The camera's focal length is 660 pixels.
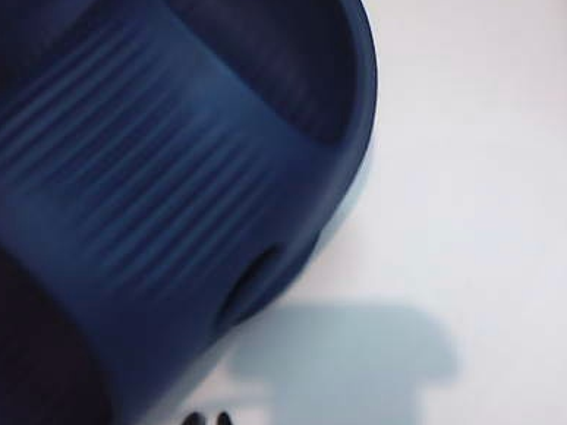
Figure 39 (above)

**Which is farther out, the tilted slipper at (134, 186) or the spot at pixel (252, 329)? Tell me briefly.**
Looks like the spot at pixel (252, 329).

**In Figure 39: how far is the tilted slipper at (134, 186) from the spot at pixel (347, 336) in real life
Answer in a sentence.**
It comes to 12.3 centimeters.

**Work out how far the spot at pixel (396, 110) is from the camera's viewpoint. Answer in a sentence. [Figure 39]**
It's 32.0 centimeters away.

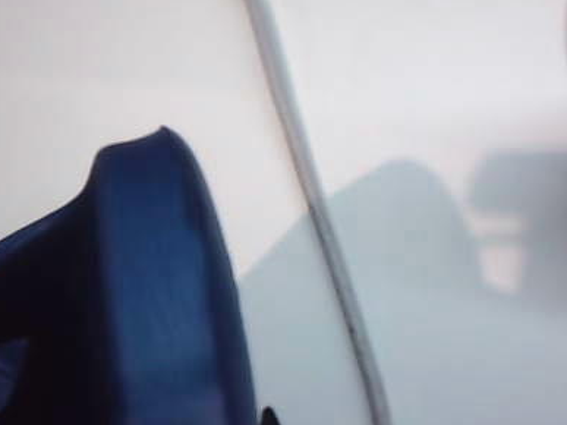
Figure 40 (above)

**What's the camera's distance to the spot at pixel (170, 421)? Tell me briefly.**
8.2 centimeters.

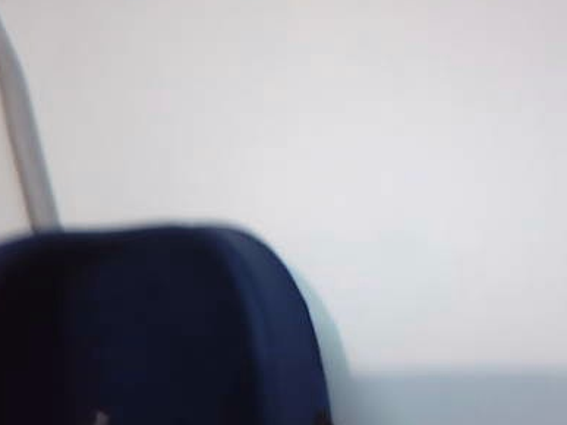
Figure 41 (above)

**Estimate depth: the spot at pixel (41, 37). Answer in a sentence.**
The depth is 24.4 centimeters.

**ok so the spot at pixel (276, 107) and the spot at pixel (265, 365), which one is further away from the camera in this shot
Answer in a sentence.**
The spot at pixel (276, 107) sits farther back.

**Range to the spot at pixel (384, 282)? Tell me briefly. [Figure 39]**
Somewhere near 28.4 centimeters.

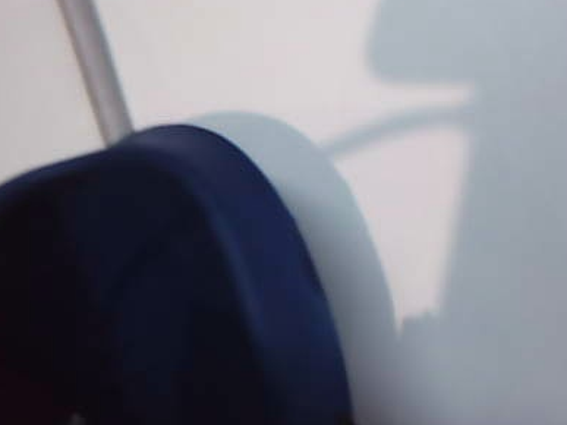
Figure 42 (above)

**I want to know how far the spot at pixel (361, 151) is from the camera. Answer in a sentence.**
I'd say 14.4 centimeters.

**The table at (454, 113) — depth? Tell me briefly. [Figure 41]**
17.3 centimeters.

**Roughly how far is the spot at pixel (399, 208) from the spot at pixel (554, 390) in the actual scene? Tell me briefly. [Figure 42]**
About 4.4 centimeters apart.

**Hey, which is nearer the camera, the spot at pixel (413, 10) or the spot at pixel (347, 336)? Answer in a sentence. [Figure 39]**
The spot at pixel (347, 336) is in front.

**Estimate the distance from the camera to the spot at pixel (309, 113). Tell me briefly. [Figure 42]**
15.0 centimeters, roughly.

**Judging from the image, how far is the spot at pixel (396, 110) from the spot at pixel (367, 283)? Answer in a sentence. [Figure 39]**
It's about 8.9 centimeters.

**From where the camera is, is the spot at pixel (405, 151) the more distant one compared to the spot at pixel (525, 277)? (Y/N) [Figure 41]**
Y

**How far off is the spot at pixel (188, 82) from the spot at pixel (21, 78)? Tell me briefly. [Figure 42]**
Roughly 6.2 centimeters.

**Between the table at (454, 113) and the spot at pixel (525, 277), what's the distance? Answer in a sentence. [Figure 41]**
That's roughly 4.7 centimeters.

